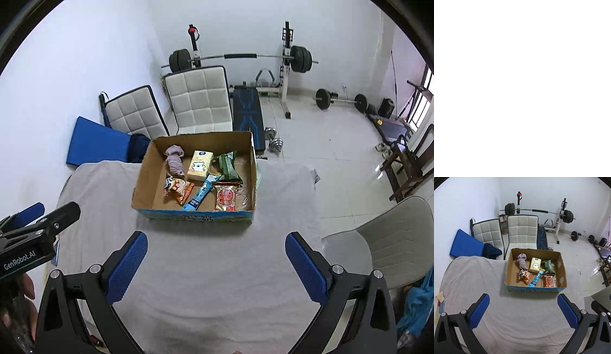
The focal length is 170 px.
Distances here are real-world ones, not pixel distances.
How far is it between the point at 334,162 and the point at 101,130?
5.916 feet

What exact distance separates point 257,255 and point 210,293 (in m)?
0.156

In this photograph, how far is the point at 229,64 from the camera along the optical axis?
4.998ft

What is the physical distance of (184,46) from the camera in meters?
1.382

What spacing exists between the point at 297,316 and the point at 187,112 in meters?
1.183

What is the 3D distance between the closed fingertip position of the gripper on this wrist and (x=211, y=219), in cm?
30.5

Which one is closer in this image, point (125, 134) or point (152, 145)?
point (152, 145)

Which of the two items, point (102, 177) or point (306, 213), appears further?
point (102, 177)

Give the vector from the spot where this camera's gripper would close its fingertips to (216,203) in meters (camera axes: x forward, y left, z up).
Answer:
(0.322, 0.001, -0.015)

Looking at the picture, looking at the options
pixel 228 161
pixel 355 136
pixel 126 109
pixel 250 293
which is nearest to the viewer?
pixel 250 293

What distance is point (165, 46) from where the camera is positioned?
1.369 m

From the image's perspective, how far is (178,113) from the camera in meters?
1.046

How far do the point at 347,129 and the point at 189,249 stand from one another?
1965 millimetres

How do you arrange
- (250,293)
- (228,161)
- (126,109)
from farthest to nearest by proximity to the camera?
(126,109) → (228,161) → (250,293)

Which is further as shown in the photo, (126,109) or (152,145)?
(126,109)

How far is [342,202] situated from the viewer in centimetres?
102.0

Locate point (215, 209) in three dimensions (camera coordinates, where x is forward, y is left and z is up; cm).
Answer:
(47.2, 0.4, -7.2)

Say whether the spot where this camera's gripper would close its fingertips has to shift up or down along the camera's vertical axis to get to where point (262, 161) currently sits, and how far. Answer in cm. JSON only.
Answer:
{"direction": "up", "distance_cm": 11.2}

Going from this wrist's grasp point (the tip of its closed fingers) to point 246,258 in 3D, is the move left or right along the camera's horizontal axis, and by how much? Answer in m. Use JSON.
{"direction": "right", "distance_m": 0.076}

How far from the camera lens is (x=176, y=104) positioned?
0.989 meters

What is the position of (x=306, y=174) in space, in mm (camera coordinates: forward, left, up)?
(479, -287, 32)

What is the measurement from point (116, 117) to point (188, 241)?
1.013m

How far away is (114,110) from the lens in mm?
900

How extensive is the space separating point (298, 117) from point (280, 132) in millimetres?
356

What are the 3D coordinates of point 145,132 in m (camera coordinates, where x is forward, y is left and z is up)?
(1.058, 0.498, 0.368)

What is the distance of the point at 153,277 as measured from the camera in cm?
39.0

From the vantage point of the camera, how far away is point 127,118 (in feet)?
3.167
